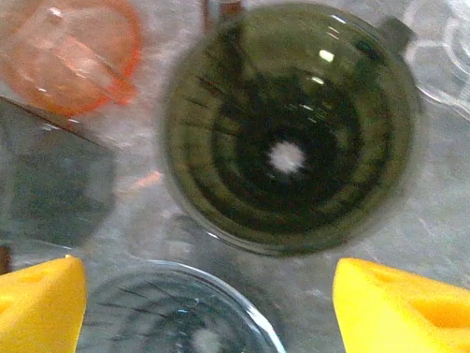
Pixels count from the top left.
In gripper-forward terms, how far away is the dark green dripper at column 289, row 127 from the tips? Report lengths in inches. Answer in a sentence. -> To be level with the dark green dripper at column 289, row 127, the gripper must still advance 5.3 inches.
What left-right shift would put the TCP in line with the dark green dripper at column 289, row 127? Report lengths in inches. Answer in a sentence. -> Seen from the wrist camera, the dark green dripper at column 289, row 127 is offset from the fingertips by 1.9 inches right.
